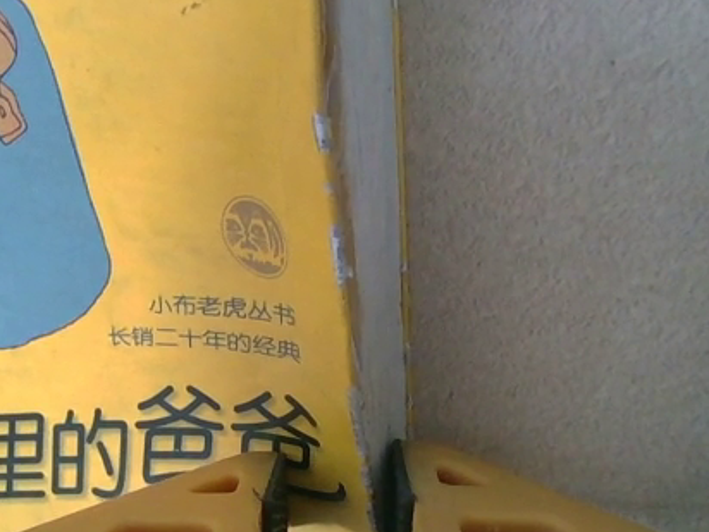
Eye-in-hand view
The distance from the camera to point (678,142) is 7 cm.
The estimated depth of point (575,47) from the camera is 7 cm.
Along the camera's viewing axis, point (320,310) is 8 cm out.
Straight-line distance, point (221,43) to point (678,142): 5 cm.
By my estimate, point (413,11) is 7 cm from the camera.
The camera sees point (200,198) at a depth of 8 cm.
